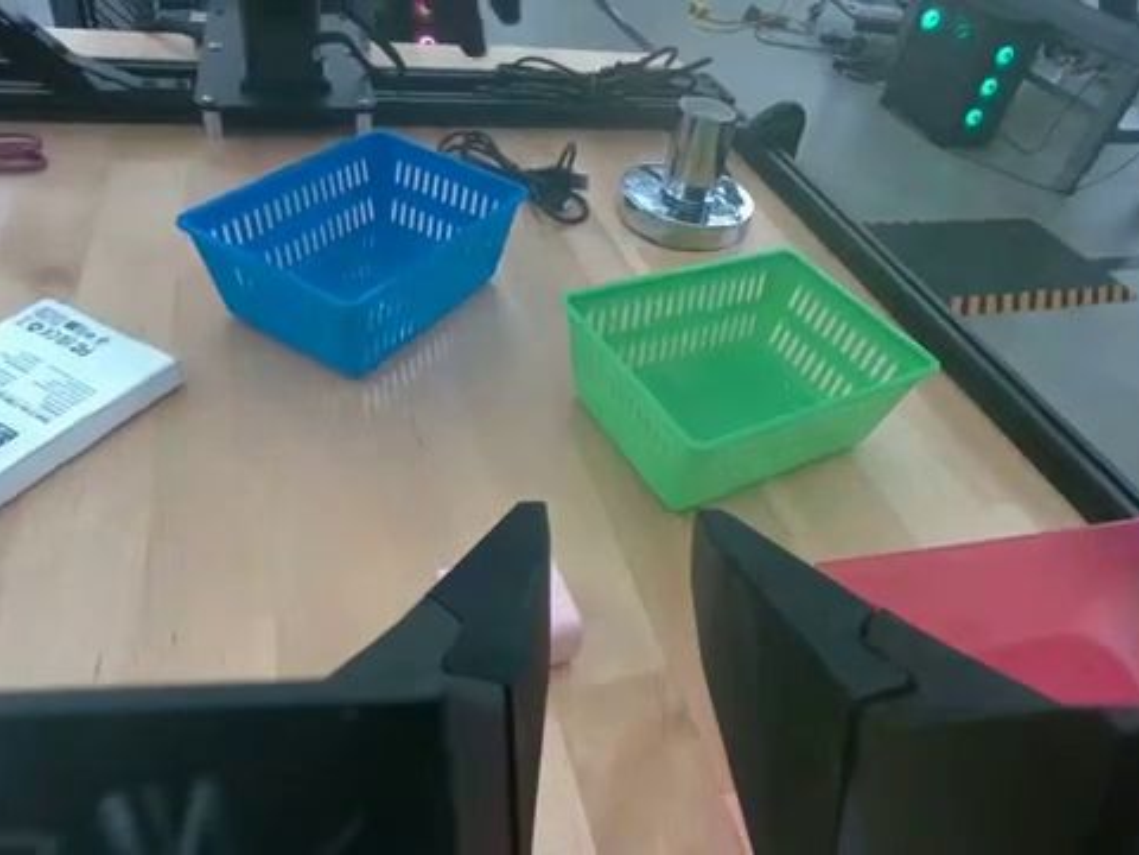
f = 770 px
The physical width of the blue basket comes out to 16cm.
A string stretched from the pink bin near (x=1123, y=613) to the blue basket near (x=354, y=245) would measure 44cm.
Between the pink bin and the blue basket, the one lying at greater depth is the blue basket.
